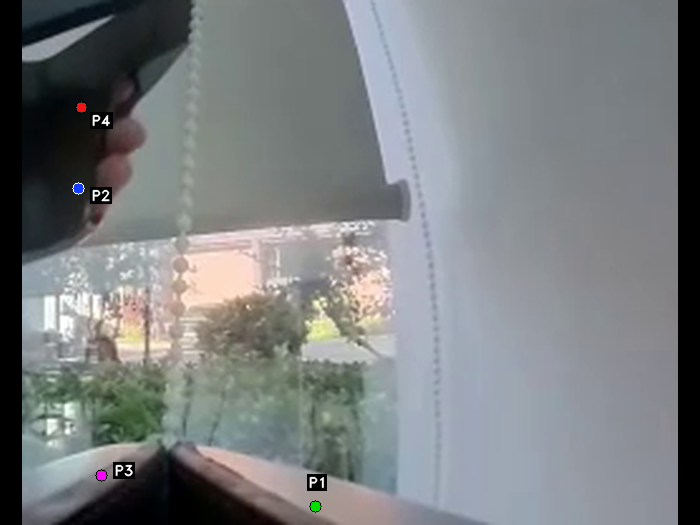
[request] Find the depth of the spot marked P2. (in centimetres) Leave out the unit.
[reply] 10.5
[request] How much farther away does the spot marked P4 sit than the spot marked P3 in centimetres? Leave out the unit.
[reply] 4.6
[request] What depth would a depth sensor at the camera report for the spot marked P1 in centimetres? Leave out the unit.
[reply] 6.0
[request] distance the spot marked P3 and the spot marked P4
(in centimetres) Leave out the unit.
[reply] 11.6
